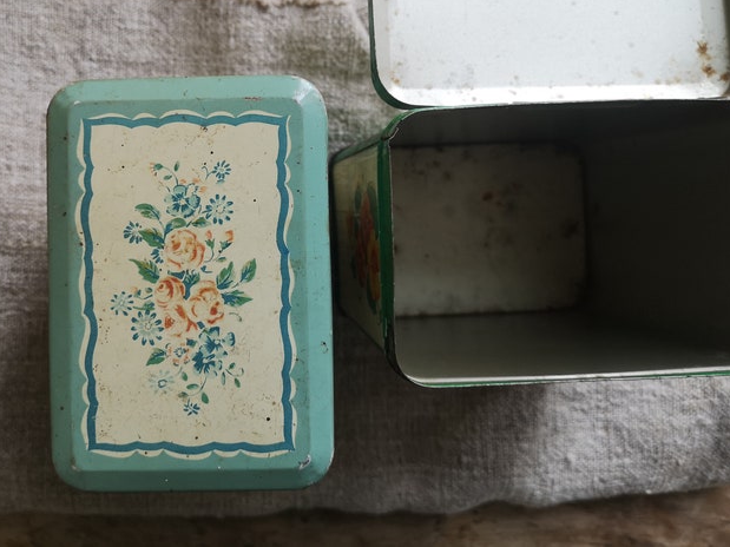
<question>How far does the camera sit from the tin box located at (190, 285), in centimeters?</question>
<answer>Around 39.8cm</answer>
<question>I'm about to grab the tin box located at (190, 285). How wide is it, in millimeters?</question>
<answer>Around 92mm</answer>
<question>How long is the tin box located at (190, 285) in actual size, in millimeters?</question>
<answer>Around 135mm</answer>
